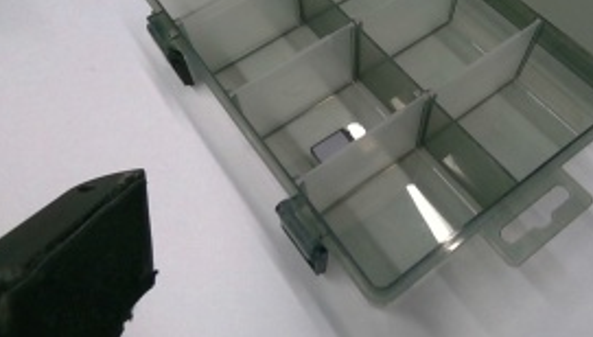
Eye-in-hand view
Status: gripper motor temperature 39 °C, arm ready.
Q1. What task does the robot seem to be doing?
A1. Picking or placing a small part in an organizer

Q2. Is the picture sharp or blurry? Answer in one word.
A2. Blurry

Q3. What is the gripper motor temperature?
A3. 39 °C

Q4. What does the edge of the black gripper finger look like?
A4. The edge of the black finger looks rough and ragged in places.

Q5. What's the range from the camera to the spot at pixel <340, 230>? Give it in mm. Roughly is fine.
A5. 205 millimetres

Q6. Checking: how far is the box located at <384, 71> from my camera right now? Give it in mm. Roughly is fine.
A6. 205 millimetres

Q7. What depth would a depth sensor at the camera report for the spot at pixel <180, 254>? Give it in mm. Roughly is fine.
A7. 210 millimetres

